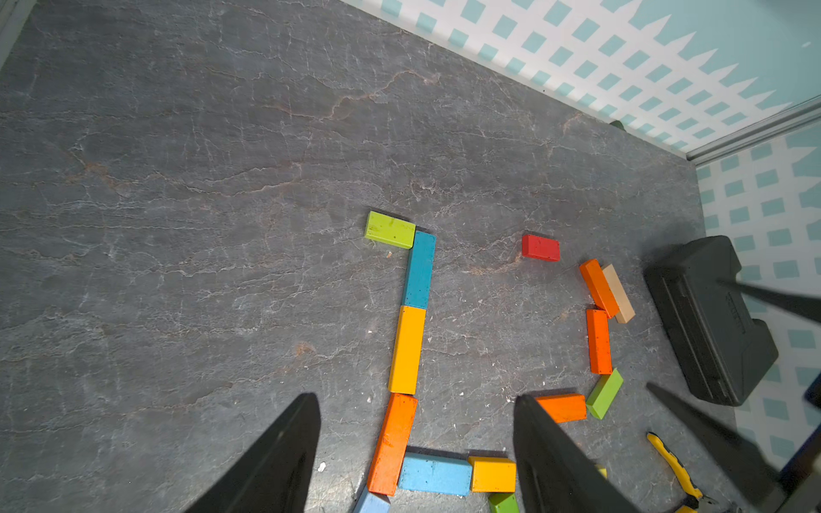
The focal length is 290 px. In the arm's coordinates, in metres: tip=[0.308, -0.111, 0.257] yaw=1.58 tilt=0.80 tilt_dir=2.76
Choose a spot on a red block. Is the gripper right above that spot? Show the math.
Red block: at (540, 248)
Spot straight below the gripper: (332, 353)
Gap right in the picture ~ 0.293 m
Gap up in the picture ~ 0.133 m
Picture right, in the arm's axes = (cos(yaw), sin(yaw)) = (cos(1.58), sin(1.58)) = (-0.009, 1.000)
Picture up, in the arm's axes = (-sin(yaw), cos(yaw)) = (-1.000, -0.009)
Move = gap right * picture right + gap up * picture up = 0.293 * (-0.009, 1.000) + 0.133 * (-1.000, -0.009) = (-0.136, 0.292) m
Target = tip + move = (0.308, -0.111) + (-0.136, 0.292) = (0.172, 0.181) m
Length of the move = sqrt((-0.136)**2 + 0.292**2) = 0.322 m
Lined up (within 0.02 m)? 0.322 >= 0.02, so no
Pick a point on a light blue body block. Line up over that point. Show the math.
Light blue body block: at (437, 474)
Spot straight below the gripper: (332, 353)
Gap right in the picture ~ 0.120 m
Gap up in the picture ~ -0.122 m
Picture right, in the arm's axes = (cos(yaw), sin(yaw)) = (cos(1.58), sin(1.58)) = (-0.009, 1.000)
Picture up, in the arm's axes = (-sin(yaw), cos(yaw)) = (-1.000, -0.009)
Move = gap right * picture right + gap up * picture up = 0.120 * (-0.009, 1.000) + (-0.122) * (-1.000, -0.009) = (0.121, 0.121) m
Target = tip + move = (0.308, -0.111) + (0.121, 0.121) = (0.429, 0.010) m
Length of the move = sqrt(0.121**2 + 0.121**2) = 0.171 m
Lined up before the move (within 0.02 m)? 0.171 >= 0.02, so no
